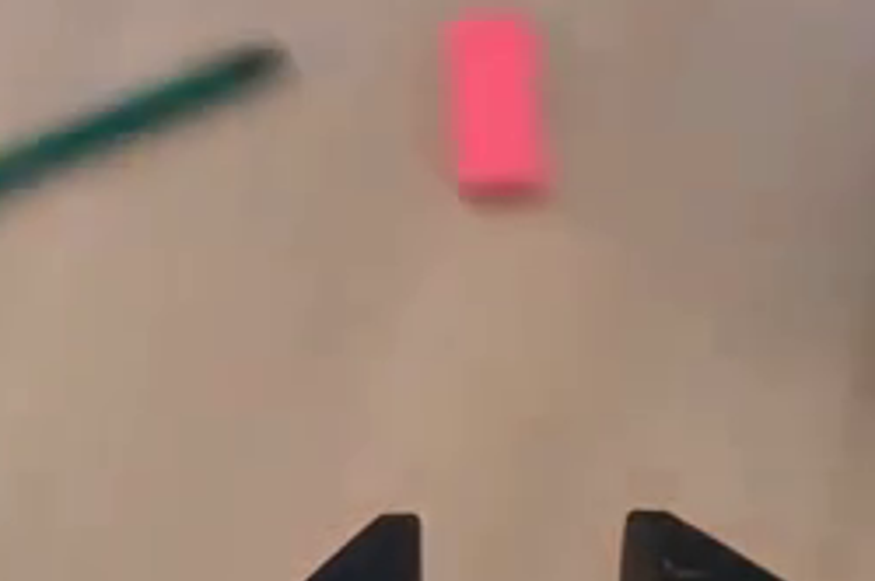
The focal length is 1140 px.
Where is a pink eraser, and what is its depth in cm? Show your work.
Position in the image: (495, 103)
Edge pixels: (450, 108), (540, 100)
Size in the image = sqrt((540 - 450)**2 + (108 - 100)**2) = 90 px
True size ~ 2.1 cm
Depth = focal length * true size / size in the image = 1140 * 2.1 / 90 = 26.6 cm
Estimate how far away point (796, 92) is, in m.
0.255
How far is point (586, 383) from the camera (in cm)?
23.8
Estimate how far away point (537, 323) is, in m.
0.244
